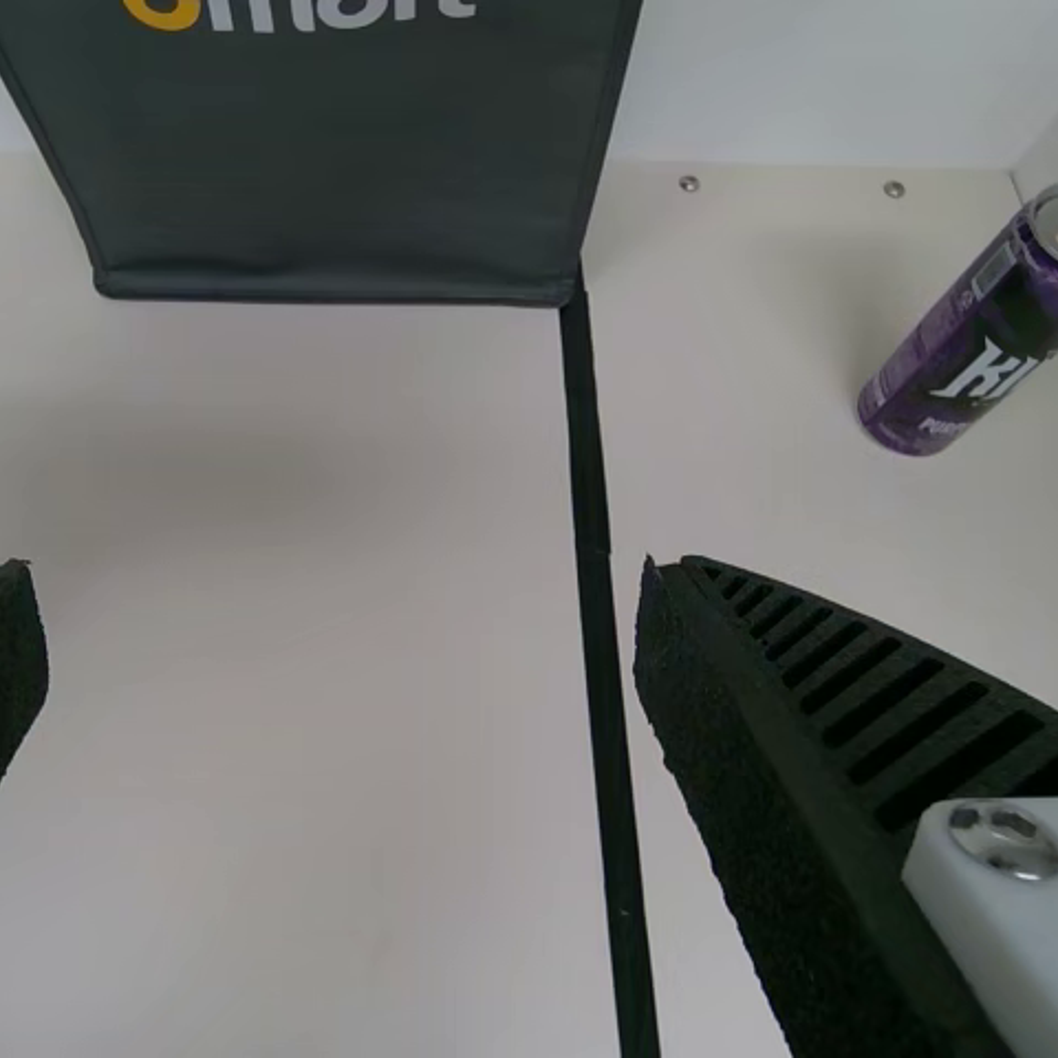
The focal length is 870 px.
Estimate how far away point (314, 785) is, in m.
0.42
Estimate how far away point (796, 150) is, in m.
0.58
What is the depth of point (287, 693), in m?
0.44
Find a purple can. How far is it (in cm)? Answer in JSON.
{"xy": [1030, 292], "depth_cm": 37.8}
